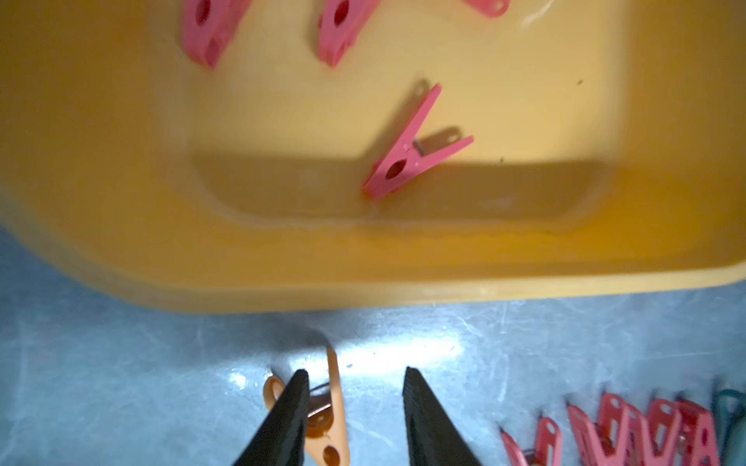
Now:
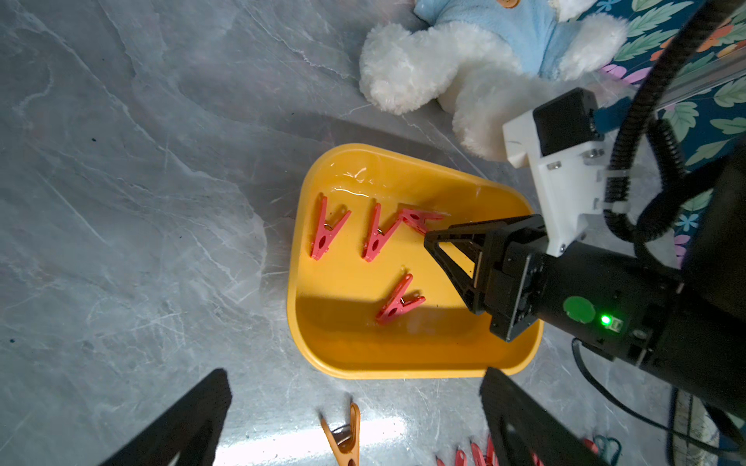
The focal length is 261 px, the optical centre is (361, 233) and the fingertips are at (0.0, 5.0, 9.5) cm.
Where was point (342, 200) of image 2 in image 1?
out of view
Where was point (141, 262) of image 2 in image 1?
out of view
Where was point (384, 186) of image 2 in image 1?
out of view
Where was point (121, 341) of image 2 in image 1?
out of view
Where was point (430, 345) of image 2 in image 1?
[486, 236]
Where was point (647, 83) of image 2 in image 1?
out of view
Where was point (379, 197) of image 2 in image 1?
out of view
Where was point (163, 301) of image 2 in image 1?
out of view
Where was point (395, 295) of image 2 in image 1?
[400, 133]
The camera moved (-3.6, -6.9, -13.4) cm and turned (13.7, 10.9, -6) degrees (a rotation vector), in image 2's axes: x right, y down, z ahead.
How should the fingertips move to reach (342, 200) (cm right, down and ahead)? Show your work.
Match in image 1: out of view, so can't triangulate
Estimated depth ~ 25.8 cm
Right of the camera ~ -1.9 cm
Down from the camera ~ -3.1 cm
From the fingertips = (right, down, depth) - fingertips = (-1.9, -3.1, 25.8) - (0.0, 5.0, 9.5) = (-1.9, -8.1, 16.3) cm
Would the fingertips close on that exact spot? no
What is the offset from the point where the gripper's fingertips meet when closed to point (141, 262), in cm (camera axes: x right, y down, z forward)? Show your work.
Match in image 1: out of view, so can't triangulate
Estimated depth ~ 20.2 cm
Right of the camera = (x - centre x) * depth / focal length = (141 - 361) * 20.2 / 261 = -17.0 cm
Down from the camera = (y - centre y) * depth / focal length = (262 - 233) * 20.2 / 261 = 2.2 cm
From the fingertips = (right, down, depth) - fingertips = (-17.0, 2.2, 20.2) - (0.0, 5.0, 9.5) = (-17.0, -2.8, 10.7) cm
Would the fingertips close on that exact spot? no
